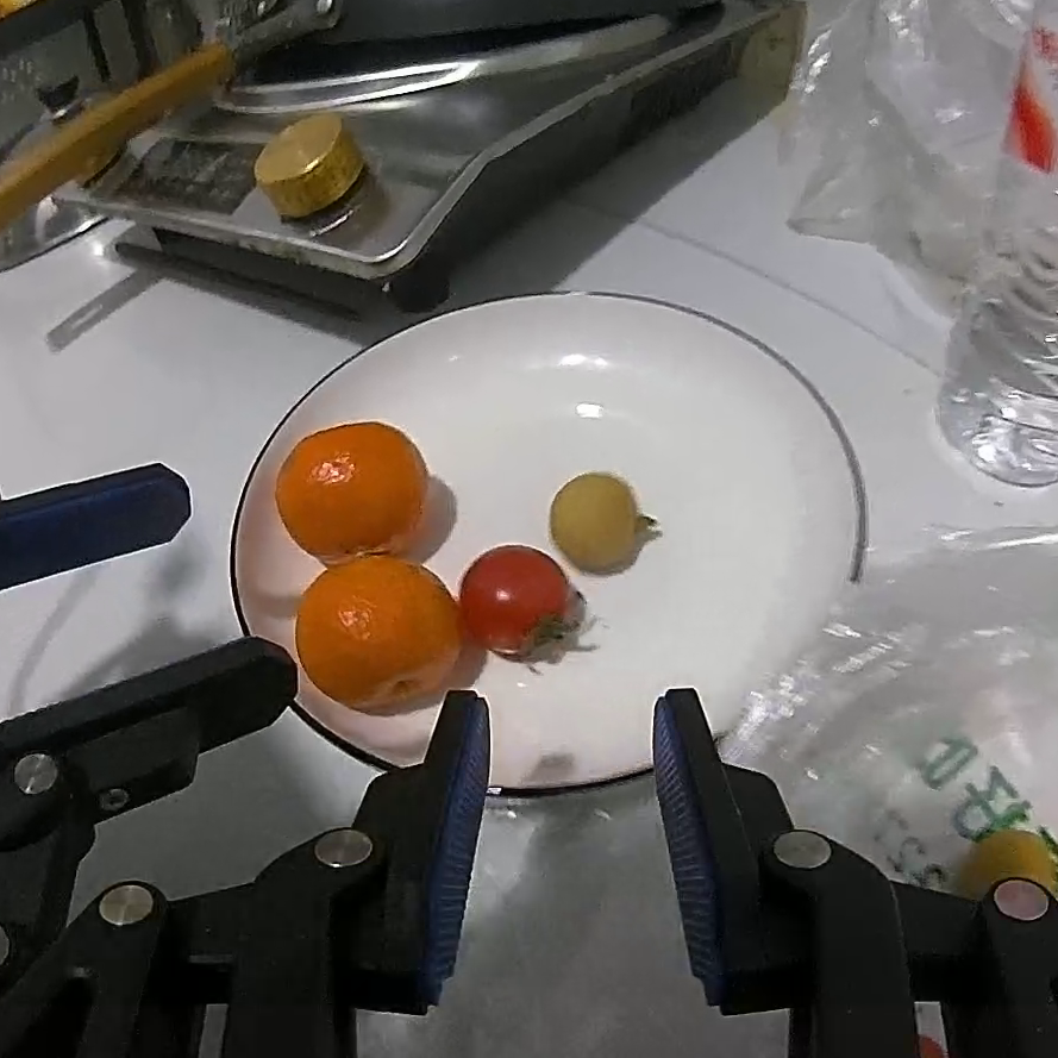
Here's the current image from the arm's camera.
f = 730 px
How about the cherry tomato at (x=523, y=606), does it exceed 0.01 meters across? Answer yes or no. Yes.
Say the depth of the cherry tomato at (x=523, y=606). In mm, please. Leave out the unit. 176
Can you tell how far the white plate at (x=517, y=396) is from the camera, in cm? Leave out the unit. 25.2
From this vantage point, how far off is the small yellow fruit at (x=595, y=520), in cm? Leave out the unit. 19.4
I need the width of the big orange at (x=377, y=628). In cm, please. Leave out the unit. 4.0
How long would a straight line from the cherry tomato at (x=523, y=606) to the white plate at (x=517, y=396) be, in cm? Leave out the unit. 9.9
